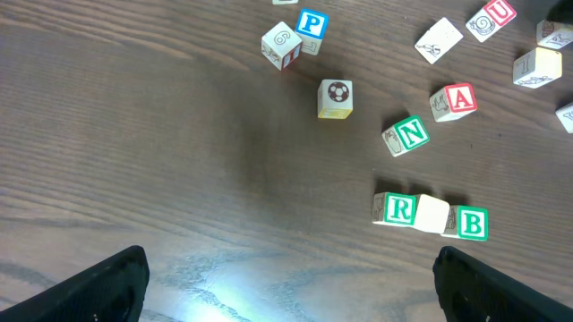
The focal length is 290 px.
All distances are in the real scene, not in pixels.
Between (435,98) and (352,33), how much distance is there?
0.388 feet

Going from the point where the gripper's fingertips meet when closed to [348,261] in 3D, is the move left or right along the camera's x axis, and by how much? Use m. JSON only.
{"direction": "right", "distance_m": 0.060}

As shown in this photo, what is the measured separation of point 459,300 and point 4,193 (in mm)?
367

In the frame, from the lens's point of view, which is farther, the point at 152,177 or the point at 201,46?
the point at 201,46

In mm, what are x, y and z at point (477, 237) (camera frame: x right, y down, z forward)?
(177, 71, 270)

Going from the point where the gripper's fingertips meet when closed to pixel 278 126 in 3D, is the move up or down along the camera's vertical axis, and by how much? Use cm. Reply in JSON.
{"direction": "up", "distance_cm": 7.0}

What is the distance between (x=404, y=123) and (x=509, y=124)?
5.71 inches

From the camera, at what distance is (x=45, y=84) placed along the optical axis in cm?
29.2

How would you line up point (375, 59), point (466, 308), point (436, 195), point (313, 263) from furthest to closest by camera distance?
point (375, 59), point (436, 195), point (313, 263), point (466, 308)

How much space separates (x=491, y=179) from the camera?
314 millimetres

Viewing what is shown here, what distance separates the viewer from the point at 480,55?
341mm

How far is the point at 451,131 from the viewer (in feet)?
1.048

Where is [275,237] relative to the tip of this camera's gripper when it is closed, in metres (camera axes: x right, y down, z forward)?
(-0.012, 0.040, 0.188)

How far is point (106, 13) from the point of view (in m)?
0.312

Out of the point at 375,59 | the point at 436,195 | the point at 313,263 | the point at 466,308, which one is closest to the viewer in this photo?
the point at 466,308

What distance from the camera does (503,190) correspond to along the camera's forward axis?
31.3 centimetres

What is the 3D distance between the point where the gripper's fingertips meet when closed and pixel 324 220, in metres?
0.200

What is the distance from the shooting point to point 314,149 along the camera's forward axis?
0.303 metres

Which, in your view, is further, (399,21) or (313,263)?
(399,21)

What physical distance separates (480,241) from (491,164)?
0.281ft

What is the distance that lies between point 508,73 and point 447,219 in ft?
0.657

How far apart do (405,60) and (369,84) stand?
5.4 centimetres

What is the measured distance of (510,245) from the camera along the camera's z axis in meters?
0.302

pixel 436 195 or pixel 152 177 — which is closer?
pixel 152 177

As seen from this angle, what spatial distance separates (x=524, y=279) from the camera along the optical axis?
29.7 centimetres

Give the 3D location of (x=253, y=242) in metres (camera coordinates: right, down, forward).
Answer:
(-0.033, 0.079, 0.280)

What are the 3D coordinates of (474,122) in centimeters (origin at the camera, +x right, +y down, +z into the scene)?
(20.8, -4.4, 32.4)
